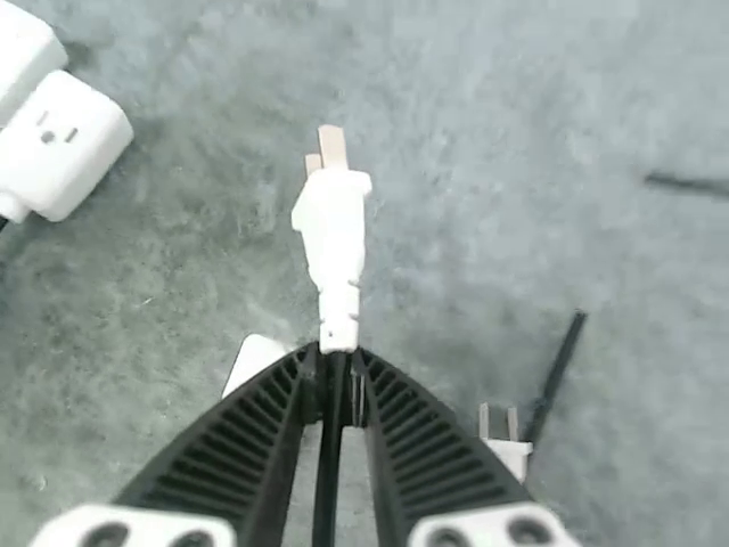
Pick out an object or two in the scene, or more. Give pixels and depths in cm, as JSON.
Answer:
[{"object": "white plug", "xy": [334, 222], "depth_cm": 13.2}, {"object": "outlet socket", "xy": [57, 141], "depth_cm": 19.2}]

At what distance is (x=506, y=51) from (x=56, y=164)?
206mm

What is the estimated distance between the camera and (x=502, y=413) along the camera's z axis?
21.2 cm

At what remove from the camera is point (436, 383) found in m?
0.210

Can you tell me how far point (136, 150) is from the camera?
0.698 feet

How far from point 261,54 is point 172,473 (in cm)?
19.9

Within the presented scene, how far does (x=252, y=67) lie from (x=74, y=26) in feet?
0.249

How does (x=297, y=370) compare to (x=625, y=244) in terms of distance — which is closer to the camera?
(x=297, y=370)

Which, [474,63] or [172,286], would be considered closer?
[172,286]

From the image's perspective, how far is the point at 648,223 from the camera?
248 mm

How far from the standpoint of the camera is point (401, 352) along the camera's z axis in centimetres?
21.1

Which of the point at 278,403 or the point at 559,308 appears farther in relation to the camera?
the point at 559,308

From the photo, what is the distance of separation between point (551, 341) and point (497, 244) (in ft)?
0.159

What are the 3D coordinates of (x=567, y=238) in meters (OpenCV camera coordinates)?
(0.089, -0.016, 0.238)

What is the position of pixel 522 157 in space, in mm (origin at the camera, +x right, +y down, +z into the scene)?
(70, -55, 243)

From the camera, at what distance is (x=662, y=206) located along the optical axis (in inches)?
9.93

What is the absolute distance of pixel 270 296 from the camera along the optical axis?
0.207 metres

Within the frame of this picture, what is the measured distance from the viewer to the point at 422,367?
0.692 feet
